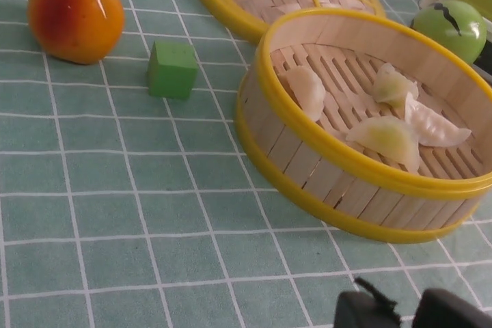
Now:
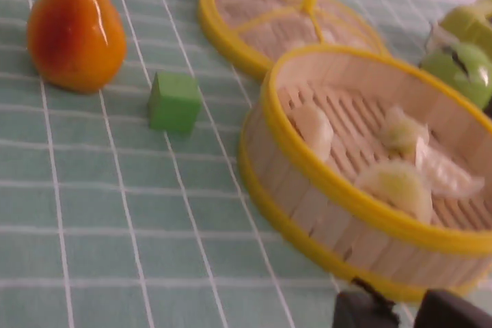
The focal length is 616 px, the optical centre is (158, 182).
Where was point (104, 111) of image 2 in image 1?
[105, 81]
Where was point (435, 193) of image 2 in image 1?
[423, 144]
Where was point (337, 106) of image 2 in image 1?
[331, 65]
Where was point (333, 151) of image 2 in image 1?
[326, 109]
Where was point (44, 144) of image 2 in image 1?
[50, 115]
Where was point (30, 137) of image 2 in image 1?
[36, 108]
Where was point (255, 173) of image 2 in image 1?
[250, 132]
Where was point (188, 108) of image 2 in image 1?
[185, 75]
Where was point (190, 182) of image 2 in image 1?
[190, 144]
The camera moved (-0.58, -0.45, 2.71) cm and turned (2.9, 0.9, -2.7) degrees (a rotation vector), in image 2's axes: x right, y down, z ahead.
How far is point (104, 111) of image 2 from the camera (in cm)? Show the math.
In image 1: (105, 81)
Lens distortion: small
Corrected for the turn = (105, 81) rotated by (-2.9, -0.9, 2.7) degrees = (100, 110)
Shift in x = 100 - 104 = -4 px, too small to triangulate
Estimated depth ≈ 49.8 cm
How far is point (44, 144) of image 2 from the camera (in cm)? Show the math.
In image 1: (50, 115)
Lens distortion: small
Corrected for the turn = (50, 115) rotated by (-2.9, -0.9, 2.7) degrees = (43, 141)
Shift in y = 141 - 144 = -3 px, too small to triangulate
Estimated depth ≈ 45.1 cm
